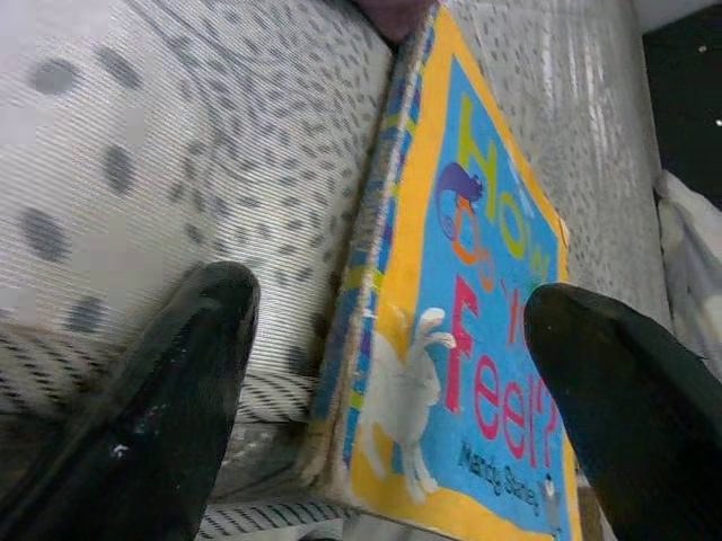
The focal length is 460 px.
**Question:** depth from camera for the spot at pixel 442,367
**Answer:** The spot at pixel 442,367 sits about 137 mm away.

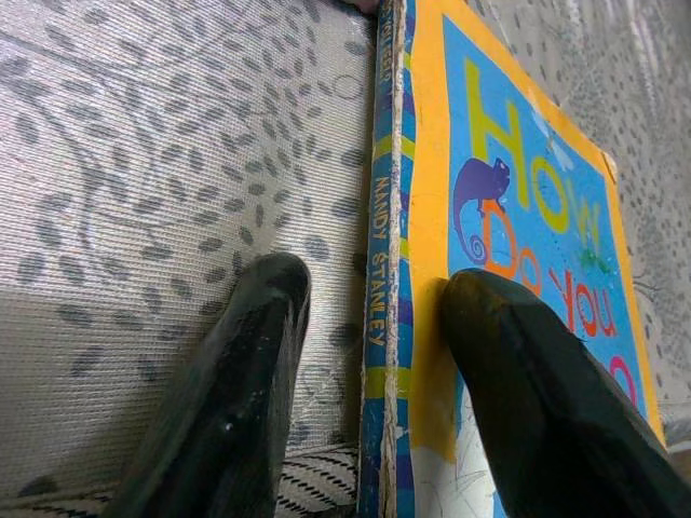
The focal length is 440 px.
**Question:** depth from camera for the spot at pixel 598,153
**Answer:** The spot at pixel 598,153 sits about 248 mm away.

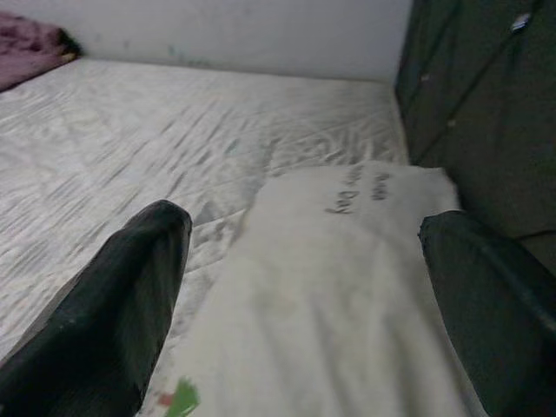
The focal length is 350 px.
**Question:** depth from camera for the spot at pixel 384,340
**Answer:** The spot at pixel 384,340 sits about 282 mm away.

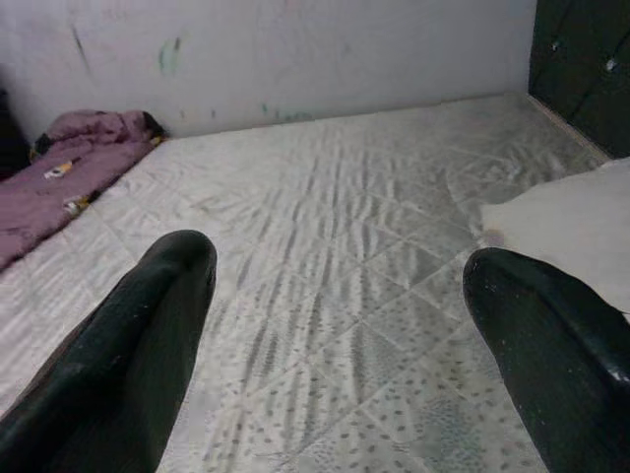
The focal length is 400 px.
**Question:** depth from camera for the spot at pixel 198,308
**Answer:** The spot at pixel 198,308 sits about 93 mm away.

